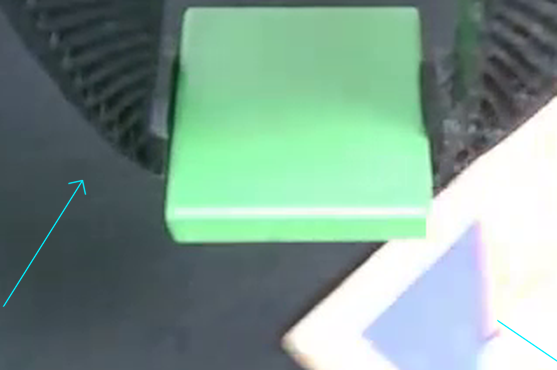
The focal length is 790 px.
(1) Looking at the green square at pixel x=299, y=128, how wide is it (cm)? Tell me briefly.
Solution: 3.9 cm wide.
